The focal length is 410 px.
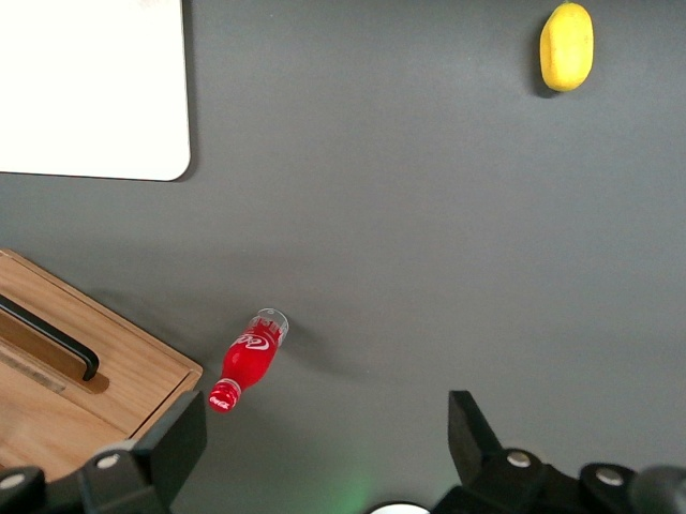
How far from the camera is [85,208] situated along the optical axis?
0.56m

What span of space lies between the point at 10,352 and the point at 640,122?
0.76 meters

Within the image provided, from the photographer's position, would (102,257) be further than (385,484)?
No

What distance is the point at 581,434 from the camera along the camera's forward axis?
1.966 ft

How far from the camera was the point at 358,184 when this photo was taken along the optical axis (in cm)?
52.4

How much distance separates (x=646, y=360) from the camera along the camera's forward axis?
559 millimetres

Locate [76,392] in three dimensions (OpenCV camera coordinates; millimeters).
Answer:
(-305, 152, 460)

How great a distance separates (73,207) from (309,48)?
1.265 ft

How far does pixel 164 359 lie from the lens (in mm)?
582

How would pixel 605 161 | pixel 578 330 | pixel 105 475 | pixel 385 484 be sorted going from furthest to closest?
pixel 385 484, pixel 578 330, pixel 605 161, pixel 105 475

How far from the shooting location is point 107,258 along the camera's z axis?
0.58m

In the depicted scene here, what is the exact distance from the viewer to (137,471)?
0.09 m

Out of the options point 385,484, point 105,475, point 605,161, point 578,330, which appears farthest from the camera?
point 385,484

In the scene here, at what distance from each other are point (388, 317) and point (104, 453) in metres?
0.49

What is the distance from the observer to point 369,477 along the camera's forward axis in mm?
649

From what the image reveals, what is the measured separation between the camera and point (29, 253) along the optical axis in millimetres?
590

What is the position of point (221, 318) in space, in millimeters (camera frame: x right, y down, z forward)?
(-182, 88, 593)

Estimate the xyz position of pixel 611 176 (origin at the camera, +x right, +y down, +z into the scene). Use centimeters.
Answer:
(32.0, -9.9, 49.7)

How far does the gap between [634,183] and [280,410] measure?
22.46 inches

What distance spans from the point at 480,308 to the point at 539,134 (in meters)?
0.23

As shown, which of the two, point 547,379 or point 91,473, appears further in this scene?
point 547,379

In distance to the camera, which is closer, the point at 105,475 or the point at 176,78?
the point at 105,475

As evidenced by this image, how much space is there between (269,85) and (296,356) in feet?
1.21
